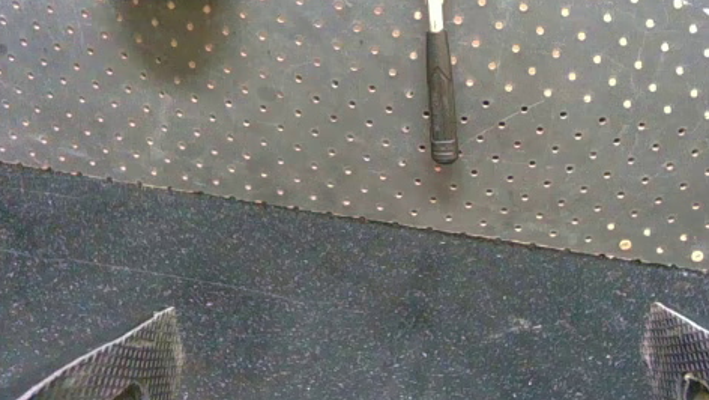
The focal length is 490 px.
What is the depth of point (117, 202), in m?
0.368
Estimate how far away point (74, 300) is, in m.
0.285
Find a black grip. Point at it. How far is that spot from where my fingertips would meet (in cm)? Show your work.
Where the fingertips would meet: at (414, 314), depth: about 9.9 cm
Black grip: at (443, 148), depth: about 32.6 cm
Ahead = object depth - fingertip depth = 32.6 - 9.9 = 22.7 cm
Right of the fingertips: about 2.0 cm
Down from the fingertips: about -4.0 cm
Straight-line distance = sqrt(ahead^2 + right^2 + down^2) = sqrt(22.7^2 + 2.0^2 + (-4.0)^2) = 23.1 cm
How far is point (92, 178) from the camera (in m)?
0.391
